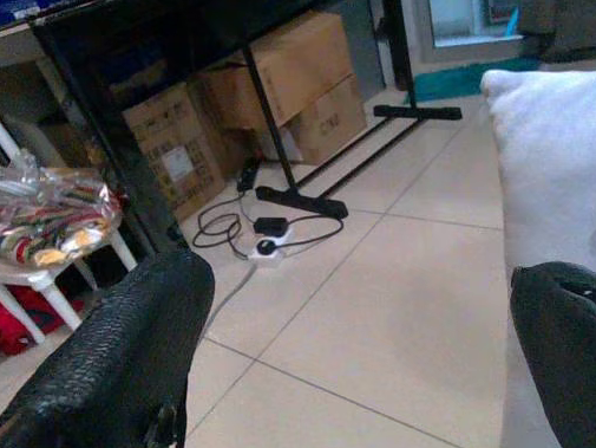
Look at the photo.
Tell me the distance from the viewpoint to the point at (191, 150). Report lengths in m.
1.544 metres.

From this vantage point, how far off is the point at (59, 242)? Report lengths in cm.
104.4 centimetres.

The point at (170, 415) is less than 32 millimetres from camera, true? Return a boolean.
False

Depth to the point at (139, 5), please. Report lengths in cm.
108.1 centimetres.

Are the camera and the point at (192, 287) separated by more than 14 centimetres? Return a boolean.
False

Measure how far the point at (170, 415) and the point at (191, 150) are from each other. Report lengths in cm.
152.5 centimetres.

